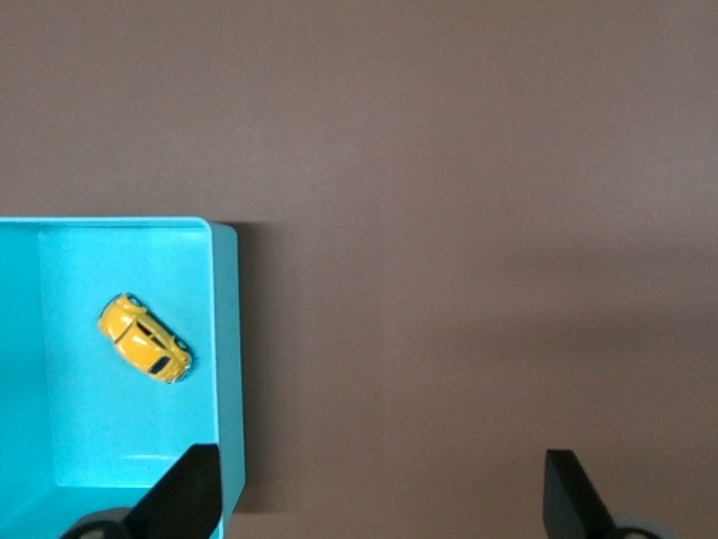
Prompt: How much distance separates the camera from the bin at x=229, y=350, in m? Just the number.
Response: 0.570

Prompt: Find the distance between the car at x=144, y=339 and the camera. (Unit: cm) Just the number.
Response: 58.2

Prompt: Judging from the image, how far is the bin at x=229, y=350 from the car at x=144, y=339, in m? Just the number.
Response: 0.097

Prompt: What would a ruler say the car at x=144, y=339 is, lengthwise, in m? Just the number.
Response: 0.108

